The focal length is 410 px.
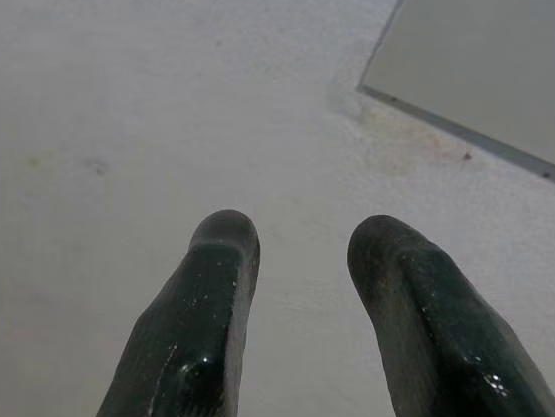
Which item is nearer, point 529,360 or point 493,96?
point 529,360

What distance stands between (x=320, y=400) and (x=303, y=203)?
0.680 ft

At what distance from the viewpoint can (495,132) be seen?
280 mm

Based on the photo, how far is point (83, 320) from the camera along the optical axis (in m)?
0.453

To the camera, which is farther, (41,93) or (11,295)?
(11,295)

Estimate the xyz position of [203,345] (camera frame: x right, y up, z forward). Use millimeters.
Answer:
(-10, -19, 58)

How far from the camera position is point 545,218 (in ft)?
0.965

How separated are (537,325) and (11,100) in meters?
0.486

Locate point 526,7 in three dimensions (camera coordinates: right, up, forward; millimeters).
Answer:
(154, 124, 247)

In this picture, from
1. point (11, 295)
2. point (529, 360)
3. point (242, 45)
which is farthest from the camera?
point (11, 295)

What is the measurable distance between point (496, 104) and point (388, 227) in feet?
0.749

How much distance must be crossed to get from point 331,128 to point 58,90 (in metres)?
0.237

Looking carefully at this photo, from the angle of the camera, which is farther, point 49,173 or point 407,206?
point 49,173

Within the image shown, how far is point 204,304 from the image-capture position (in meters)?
0.064

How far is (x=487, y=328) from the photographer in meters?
0.062

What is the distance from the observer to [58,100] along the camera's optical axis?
1.155ft

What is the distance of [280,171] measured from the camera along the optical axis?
33.0cm

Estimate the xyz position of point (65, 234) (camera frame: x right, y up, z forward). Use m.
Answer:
(-0.213, -0.026, 0.411)

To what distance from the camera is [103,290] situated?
428 millimetres

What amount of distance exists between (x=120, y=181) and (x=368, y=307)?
322 mm

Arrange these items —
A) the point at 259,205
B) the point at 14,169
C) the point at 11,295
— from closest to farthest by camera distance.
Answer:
the point at 259,205 < the point at 14,169 < the point at 11,295

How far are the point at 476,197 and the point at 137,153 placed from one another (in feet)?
0.909

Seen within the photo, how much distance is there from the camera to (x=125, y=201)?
378 millimetres
